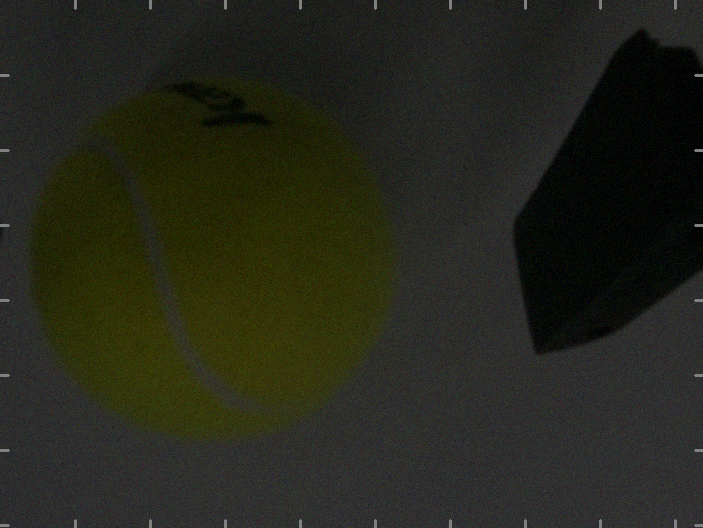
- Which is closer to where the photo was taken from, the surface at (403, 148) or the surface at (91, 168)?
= surface at (91, 168)
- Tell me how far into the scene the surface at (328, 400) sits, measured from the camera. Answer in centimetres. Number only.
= 14.7
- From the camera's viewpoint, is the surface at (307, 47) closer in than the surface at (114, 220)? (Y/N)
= N.
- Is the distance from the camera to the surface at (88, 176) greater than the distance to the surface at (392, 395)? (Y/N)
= N.
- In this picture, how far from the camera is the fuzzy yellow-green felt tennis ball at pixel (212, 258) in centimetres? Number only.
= 7.4
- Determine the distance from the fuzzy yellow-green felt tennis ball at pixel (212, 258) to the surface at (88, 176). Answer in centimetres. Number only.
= 2.4
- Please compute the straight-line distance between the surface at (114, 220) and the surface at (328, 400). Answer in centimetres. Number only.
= 8.8
